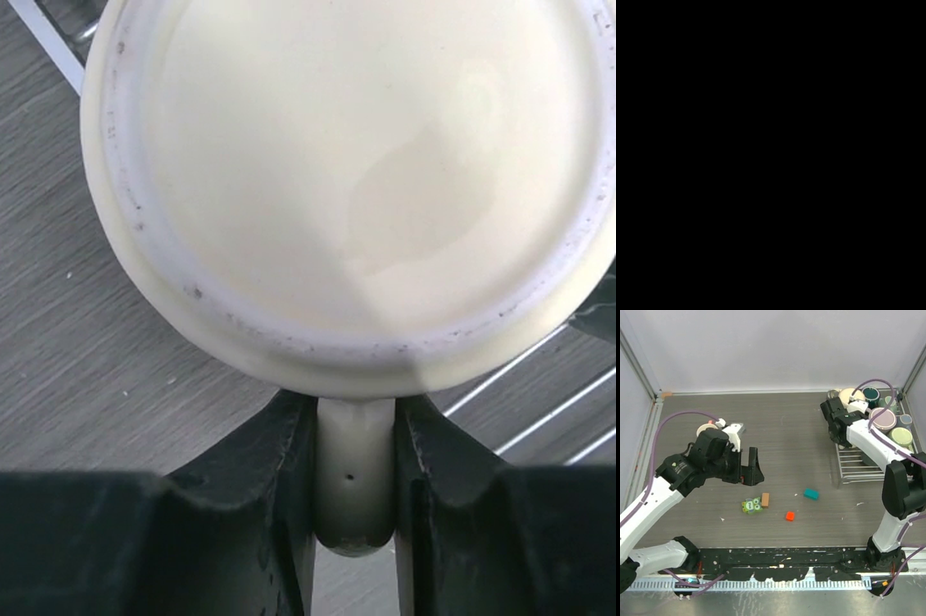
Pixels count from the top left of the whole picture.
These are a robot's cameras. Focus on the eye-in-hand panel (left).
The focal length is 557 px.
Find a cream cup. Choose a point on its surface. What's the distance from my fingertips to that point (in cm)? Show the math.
Where the fingertips would meet: pixel (355, 382), depth ≈ 14.9 cm
Cream cup: pixel (368, 180), depth ≈ 9.5 cm
Ahead = object depth − fingertip depth = 9.5 − 14.9 = -5.4 cm
Right of the fingertips ≈ 0.3 cm
Down from the fingertips ≈ -4.1 cm
Distance = √(ahead² + right² + down²) = √((-5.4)² + 0.3² + (-4.1)²) = 6.8 cm
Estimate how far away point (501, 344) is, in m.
0.096
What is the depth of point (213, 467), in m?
0.081
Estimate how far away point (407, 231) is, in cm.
9.5
